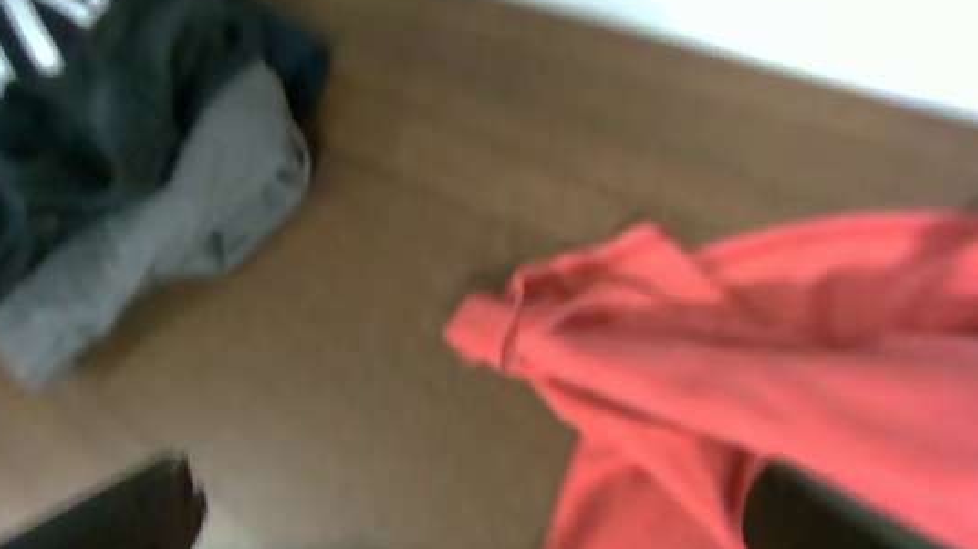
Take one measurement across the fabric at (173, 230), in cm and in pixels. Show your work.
Real span ≈ 24.9 cm
Edge pixels: (18, 380), (291, 118)
Span in pixels = √((291 − 18)² + (380 − 118)²) = 378 px
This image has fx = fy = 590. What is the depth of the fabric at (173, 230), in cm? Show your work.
Distance = focal length × real span ÷ span in pixels = 590 × 24.9 ÷ 378 = 38.9 cm
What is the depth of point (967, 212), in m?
0.292
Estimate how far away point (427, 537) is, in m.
0.315
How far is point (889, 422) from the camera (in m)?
0.221
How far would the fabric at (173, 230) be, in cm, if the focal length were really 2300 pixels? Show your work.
Distance = focal length × real span ÷ span in pixels = 2300 × 24.9 ÷ 378 = 151.5 cm
